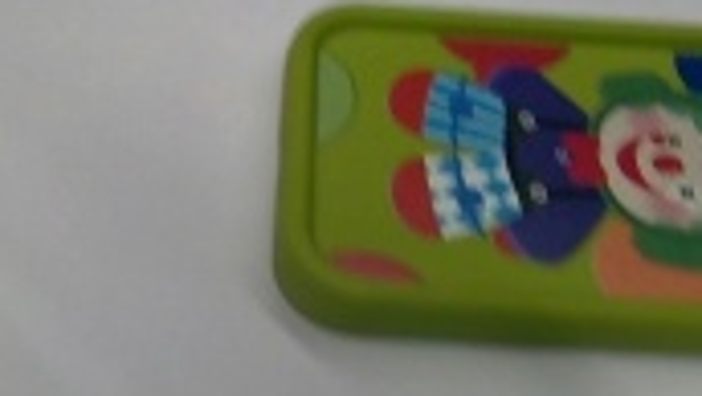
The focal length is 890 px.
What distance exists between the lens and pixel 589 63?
0.646ft

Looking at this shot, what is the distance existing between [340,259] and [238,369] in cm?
2.6

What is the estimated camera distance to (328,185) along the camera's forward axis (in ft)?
0.551

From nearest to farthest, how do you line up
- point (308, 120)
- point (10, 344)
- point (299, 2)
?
1. point (10, 344)
2. point (308, 120)
3. point (299, 2)

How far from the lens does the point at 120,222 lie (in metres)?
0.170

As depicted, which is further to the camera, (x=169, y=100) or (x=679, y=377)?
(x=169, y=100)

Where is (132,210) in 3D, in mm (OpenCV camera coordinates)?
(-43, 2, 172)

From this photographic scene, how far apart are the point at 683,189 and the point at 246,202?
82 mm

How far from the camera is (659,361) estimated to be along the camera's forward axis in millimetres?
166

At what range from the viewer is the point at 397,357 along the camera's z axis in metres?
0.159

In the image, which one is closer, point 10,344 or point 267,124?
point 10,344

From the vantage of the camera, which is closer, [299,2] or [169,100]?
[169,100]

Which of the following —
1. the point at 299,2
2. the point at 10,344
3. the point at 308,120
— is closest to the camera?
the point at 10,344

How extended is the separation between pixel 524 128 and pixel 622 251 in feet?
0.102

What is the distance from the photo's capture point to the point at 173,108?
19.0 centimetres

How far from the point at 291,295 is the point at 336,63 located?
2.09 inches

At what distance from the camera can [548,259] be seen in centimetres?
16.4

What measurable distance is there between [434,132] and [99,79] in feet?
0.240

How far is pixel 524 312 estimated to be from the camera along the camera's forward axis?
157 millimetres

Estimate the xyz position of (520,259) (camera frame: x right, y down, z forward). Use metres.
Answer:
(0.029, 0.011, 0.163)

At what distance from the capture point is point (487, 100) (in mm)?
187

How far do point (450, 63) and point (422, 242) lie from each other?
0.152 ft

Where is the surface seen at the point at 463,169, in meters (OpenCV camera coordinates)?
(0.020, -0.005, 0.175)
